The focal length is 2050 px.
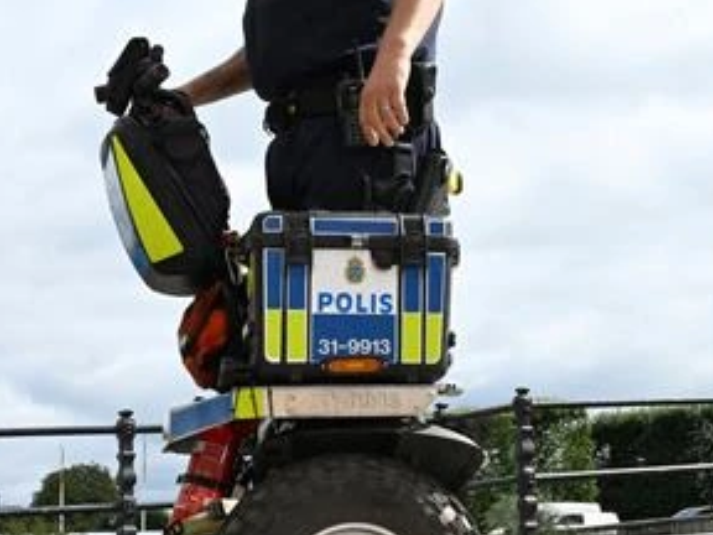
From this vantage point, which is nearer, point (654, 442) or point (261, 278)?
point (261, 278)

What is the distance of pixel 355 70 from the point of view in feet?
14.4

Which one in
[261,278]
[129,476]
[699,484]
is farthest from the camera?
[699,484]

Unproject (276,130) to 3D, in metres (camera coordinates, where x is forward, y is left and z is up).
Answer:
(4.58, 0.18, 0.31)

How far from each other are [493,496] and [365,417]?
46.3 m

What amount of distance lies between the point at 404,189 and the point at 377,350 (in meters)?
0.35

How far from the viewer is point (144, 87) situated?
451 centimetres

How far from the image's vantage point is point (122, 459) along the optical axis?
9591 mm

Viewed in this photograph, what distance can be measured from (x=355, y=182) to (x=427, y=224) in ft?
0.59

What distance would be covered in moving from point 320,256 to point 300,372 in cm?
25

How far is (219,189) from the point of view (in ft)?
14.7

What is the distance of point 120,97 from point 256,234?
0.58m

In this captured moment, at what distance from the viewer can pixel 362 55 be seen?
173 inches

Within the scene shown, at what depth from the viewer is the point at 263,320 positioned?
4.25 metres

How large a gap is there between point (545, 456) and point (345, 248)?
64.8 meters

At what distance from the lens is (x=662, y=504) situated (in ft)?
239

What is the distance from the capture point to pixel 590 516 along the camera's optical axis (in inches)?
2301

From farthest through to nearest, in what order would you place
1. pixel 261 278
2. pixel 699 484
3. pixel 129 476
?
pixel 699 484, pixel 129 476, pixel 261 278

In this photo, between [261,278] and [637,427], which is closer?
[261,278]

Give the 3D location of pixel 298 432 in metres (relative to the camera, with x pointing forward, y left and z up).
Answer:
(4.37, 0.12, -0.35)

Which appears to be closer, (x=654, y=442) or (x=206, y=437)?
(x=206, y=437)

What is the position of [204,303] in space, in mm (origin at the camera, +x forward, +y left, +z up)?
(4555, 340, -80)

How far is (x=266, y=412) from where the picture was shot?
4.29 meters
